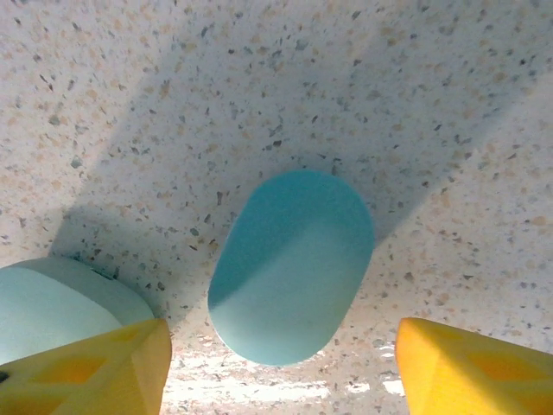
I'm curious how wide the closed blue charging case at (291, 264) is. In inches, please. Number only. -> 1.6
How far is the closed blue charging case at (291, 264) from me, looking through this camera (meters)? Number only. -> 0.093
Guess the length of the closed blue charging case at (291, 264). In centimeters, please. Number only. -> 6.0
